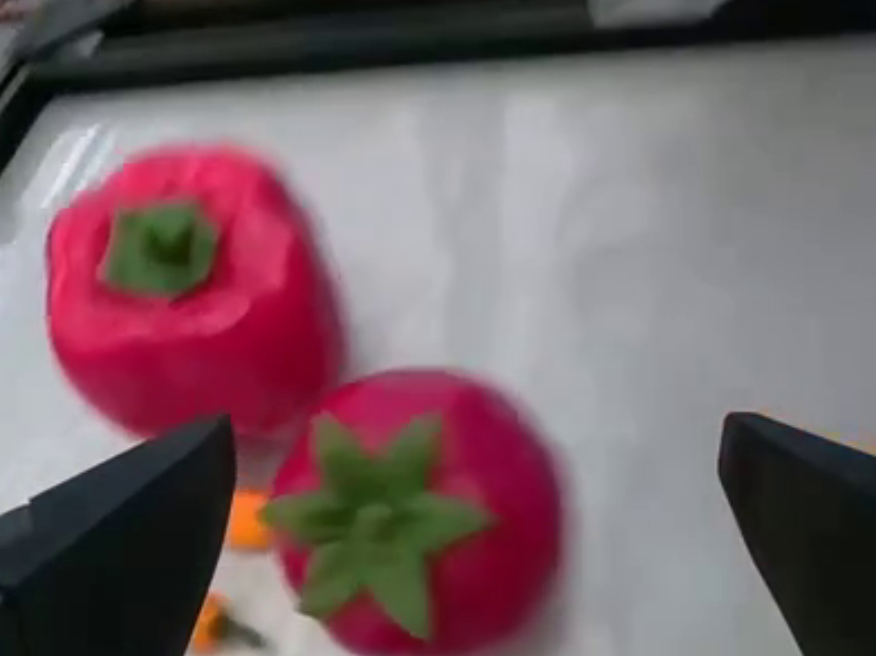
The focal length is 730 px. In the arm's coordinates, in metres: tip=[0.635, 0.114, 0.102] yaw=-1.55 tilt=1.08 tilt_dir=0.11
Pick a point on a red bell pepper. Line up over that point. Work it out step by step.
Red bell pepper: pixel (189, 289)
Going straight down, the gripper lands at: (508, 579)
Offset right in the image ≈ -0.066 m
Offset up in the image ≈ 0.061 m
Image right, in the arm's axes = (cos(yaw), sin(yaw)) = (cos(-1.55), sin(-1.55)) = (0.021, -1.000)
Image up, in the arm's axes = (-sin(yaw), cos(yaw)) = (1.000, 0.021)
Move = offset right * image right + offset up * image up = -0.066 * (0.021, -1.000) + 0.061 * (1.000, 0.021) = (0.060, 0.067) m
Goal = tip + move = (0.635, 0.114) + (0.060, 0.067) = (0.695, 0.181) m
Distance to move = sqrt(0.060^2 + 0.067^2) = 0.090 m
Lined up to begin with (within 0.02 m)? 0.090 >= 0.02, so no
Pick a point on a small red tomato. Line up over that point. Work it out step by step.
Small red tomato: pixel (415, 509)
Going straight down, the gripper lands at: (508, 579)
Offset right in the image ≈ -0.015 m
Offset up in the image ≈ 0.008 m
Image right, in the arm's axes = (cos(yaw), sin(yaw)) = (cos(-1.55), sin(-1.55)) = (0.021, -1.000)
Image up, in the arm's axes = (-sin(yaw), cos(yaw)) = (1.000, 0.021)
Move = offset right * image right + offset up * image up = -0.015 * (0.021, -1.000) + 0.008 * (1.000, 0.021) = (0.008, 0.015) m
Goal = tip + move = (0.635, 0.114) + (0.008, 0.015) = (0.643, 0.129) m
Distance to move = sqrt(0.008^2 + 0.015^2) = 0.017 m
Lined up to begin with (within 0.02 m)? 0.017 < 0.02, so yes
